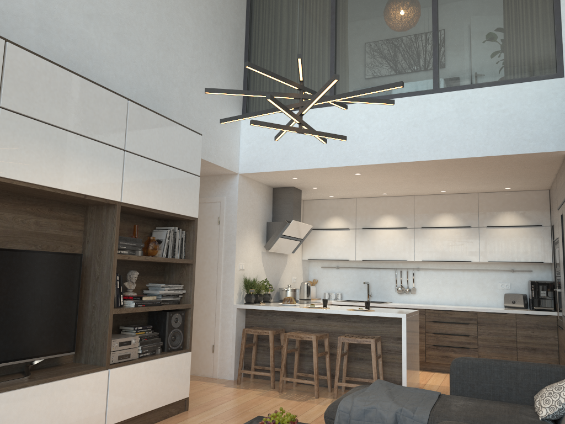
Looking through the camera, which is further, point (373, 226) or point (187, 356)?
point (373, 226)

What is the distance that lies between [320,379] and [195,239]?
220cm

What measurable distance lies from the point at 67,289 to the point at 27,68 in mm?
1458

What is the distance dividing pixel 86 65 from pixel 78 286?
1679 mm

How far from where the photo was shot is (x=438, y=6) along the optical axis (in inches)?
205

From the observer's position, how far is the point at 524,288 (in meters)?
6.61

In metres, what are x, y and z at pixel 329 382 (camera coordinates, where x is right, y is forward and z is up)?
(0.49, 5.13, -1.78)

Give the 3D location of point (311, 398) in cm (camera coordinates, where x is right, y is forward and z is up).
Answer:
(29, 482, -184)

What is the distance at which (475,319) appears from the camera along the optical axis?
247 inches

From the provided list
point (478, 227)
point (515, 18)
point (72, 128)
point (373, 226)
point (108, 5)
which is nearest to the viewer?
point (72, 128)

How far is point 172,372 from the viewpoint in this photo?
408 centimetres

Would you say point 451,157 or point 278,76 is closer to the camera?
point 278,76

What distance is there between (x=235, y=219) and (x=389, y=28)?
9.10 feet

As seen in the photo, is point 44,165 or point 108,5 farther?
point 108,5

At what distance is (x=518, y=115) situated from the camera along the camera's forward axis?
15.4 ft

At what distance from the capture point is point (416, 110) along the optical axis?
5.10m

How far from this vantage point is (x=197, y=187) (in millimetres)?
4490

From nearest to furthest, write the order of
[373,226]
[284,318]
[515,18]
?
[515,18]
[284,318]
[373,226]

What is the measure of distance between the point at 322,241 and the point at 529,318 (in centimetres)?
299

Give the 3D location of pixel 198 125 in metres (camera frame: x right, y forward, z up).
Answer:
(-0.88, 5.15, 0.91)

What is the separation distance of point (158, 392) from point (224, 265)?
210cm

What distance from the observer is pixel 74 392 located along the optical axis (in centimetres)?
315

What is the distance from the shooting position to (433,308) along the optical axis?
649cm
